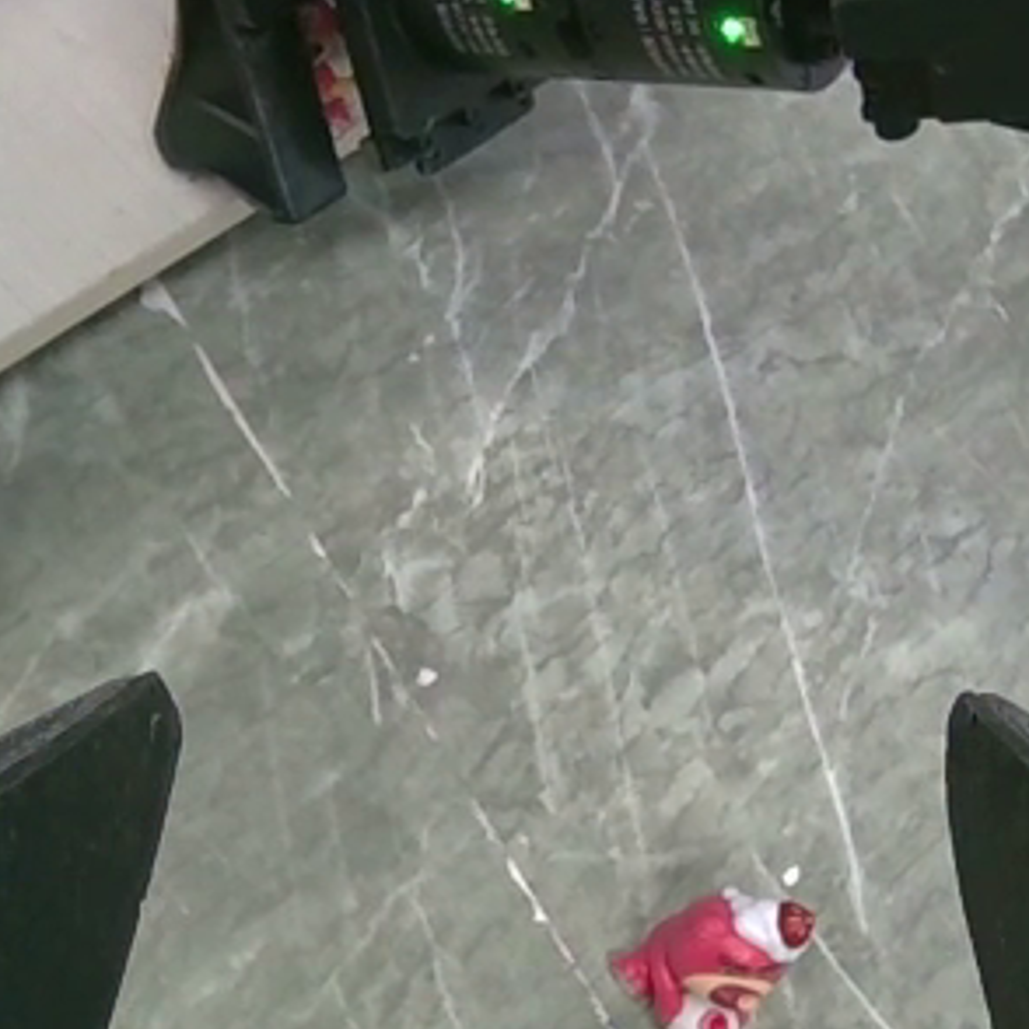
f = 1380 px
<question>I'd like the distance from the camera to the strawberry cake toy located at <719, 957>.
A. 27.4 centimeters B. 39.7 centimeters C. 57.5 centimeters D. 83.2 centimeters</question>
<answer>B. 39.7 centimeters</answer>
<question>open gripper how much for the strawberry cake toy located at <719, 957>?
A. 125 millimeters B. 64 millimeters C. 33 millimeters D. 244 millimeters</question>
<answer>C. 33 millimeters</answer>
